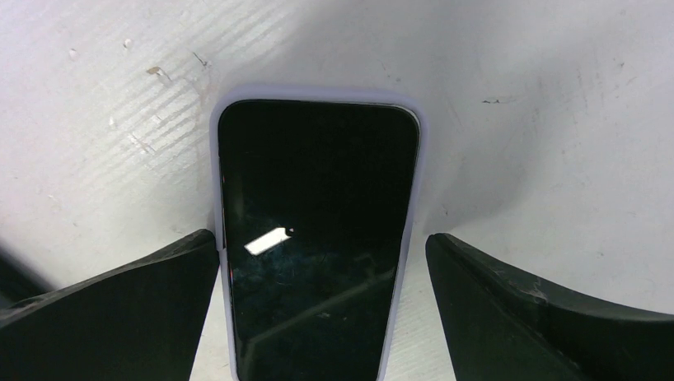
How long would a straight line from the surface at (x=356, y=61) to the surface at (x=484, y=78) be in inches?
Approximately 1.9 inches.
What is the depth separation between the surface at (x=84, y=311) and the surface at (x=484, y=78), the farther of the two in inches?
Looks like 2.4 inches.
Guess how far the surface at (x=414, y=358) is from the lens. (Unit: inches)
The surface at (x=414, y=358) sits about 7.6 inches away.
